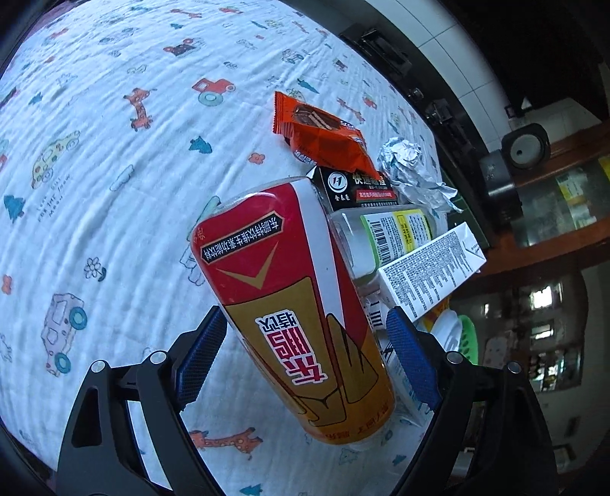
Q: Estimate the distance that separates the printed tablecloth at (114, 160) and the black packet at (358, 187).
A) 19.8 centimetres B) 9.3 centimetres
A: A
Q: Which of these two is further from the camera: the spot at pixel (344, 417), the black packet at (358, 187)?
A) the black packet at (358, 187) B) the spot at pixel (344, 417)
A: A
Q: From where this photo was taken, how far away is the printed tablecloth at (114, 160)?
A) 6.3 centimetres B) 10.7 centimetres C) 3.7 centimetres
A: B
